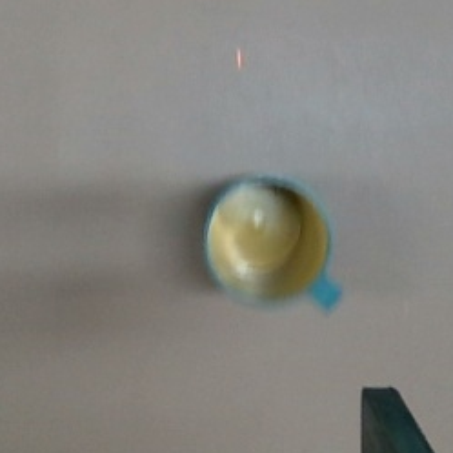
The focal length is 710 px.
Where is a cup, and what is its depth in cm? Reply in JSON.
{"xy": [266, 226], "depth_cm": 53.4}
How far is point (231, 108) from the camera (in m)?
0.54
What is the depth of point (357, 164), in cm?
53.6
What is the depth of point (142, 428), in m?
0.53
